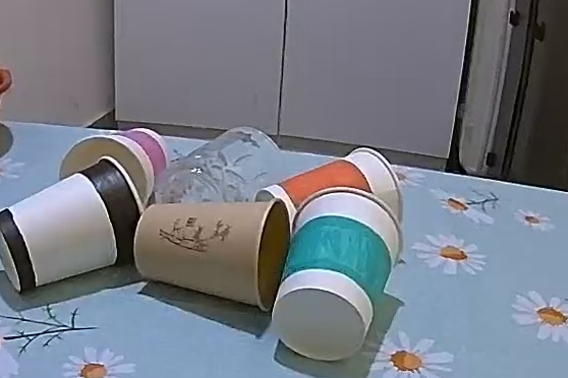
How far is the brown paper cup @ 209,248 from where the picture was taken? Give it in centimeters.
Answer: 37.7
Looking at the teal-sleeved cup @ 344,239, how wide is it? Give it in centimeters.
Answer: 5.9
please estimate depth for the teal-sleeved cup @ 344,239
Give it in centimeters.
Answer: 35.6
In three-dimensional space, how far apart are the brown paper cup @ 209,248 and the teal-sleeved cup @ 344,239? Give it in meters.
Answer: 0.081
